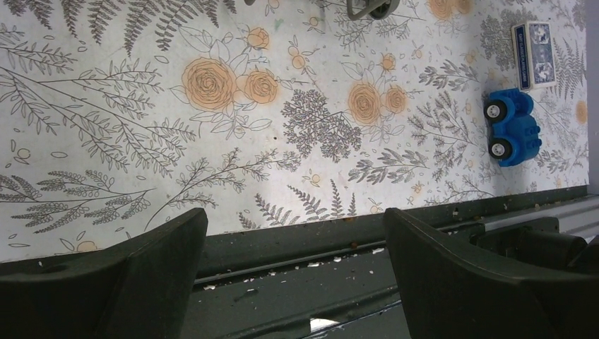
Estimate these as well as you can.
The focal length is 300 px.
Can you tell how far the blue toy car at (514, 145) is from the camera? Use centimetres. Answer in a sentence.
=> Along the camera's viewing axis, the blue toy car at (514, 145) is 36 cm out.
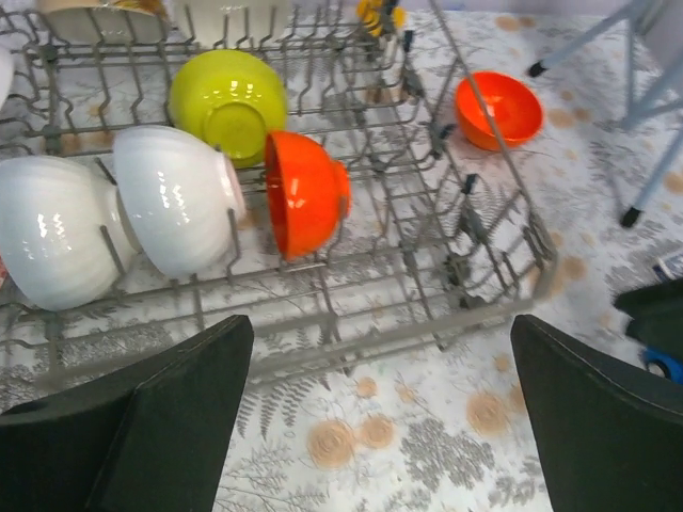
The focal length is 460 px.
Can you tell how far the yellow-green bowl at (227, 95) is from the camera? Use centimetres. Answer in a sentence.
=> Along the camera's viewing axis, the yellow-green bowl at (227, 95) is 40 cm out.
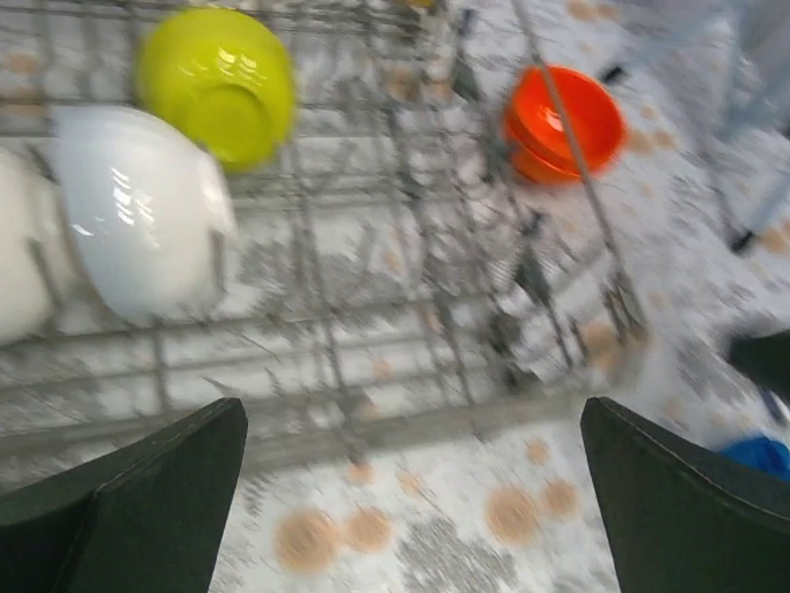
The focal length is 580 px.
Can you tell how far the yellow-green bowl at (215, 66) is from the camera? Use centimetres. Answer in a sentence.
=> Along the camera's viewing axis, the yellow-green bowl at (215, 66) is 36 cm out.
